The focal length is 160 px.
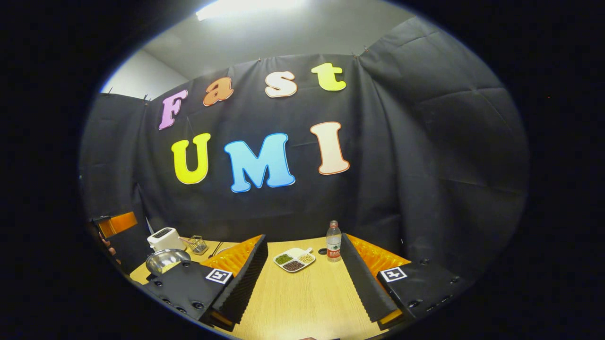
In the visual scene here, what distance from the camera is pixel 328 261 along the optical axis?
0.535 m

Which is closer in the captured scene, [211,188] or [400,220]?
[400,220]

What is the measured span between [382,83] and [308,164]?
74.5cm

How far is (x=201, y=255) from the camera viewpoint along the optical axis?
1.858 ft

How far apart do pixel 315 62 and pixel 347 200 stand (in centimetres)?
106.7

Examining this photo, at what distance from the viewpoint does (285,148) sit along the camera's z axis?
780 millimetres

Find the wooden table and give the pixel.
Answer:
[302, 301]

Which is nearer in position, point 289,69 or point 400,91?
point 400,91

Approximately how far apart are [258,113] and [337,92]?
1.629ft

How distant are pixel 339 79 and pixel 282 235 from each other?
1154 mm

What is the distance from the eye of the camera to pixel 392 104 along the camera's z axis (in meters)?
0.658

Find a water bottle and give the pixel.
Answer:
(333, 241)

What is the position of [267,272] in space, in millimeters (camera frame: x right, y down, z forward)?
(-149, 465, 490)

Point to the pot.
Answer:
(163, 259)

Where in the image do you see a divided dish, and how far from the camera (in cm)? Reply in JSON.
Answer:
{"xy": [294, 259], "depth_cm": 56.0}

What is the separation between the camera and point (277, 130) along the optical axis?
775 mm

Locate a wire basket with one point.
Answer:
(199, 244)

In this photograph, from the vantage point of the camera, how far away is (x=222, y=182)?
2.499 feet

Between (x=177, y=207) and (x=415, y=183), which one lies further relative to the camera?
(x=177, y=207)

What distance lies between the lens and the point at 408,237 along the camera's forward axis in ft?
1.774

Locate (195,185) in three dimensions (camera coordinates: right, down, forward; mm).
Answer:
(-654, 84, 751)

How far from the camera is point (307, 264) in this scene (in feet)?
1.709
